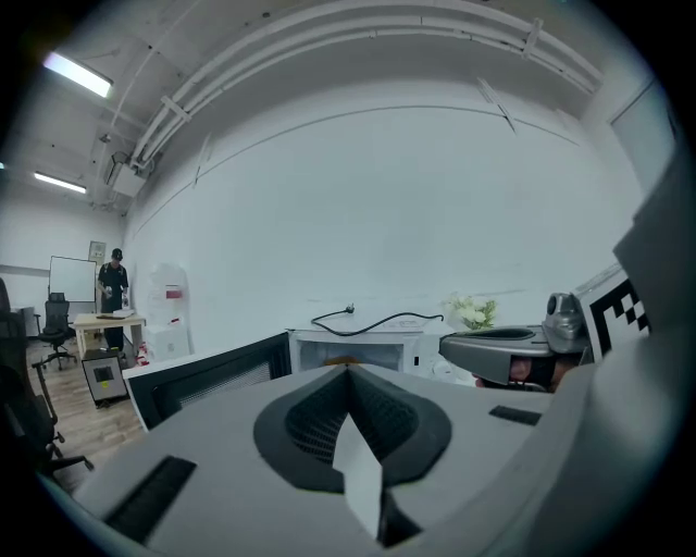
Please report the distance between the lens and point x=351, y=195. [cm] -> 75.6 cm.
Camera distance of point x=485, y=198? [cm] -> 60.4 cm.
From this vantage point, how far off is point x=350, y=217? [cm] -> 75.2 cm.
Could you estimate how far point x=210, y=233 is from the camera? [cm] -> 102.2 cm.
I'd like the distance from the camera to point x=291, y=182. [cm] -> 85.0 cm.
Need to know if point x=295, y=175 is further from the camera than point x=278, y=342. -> Yes.
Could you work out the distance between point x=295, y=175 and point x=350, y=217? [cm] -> 45.9 cm.
